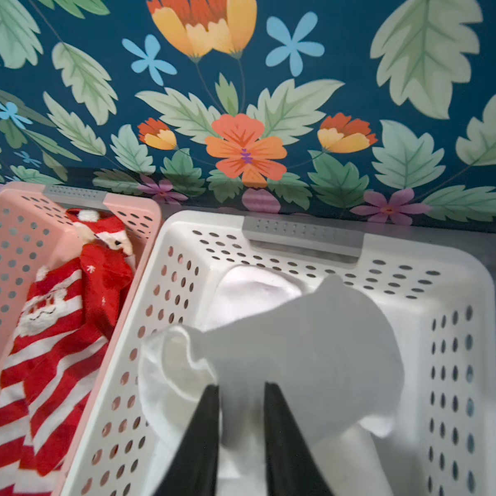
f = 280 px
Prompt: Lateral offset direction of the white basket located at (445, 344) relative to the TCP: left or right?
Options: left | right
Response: right

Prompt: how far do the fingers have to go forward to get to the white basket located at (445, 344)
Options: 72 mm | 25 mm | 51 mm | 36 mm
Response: 72 mm

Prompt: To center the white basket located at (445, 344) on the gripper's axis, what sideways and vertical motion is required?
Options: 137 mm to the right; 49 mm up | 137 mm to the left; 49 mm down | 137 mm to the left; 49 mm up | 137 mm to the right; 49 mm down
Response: 137 mm to the right; 49 mm down

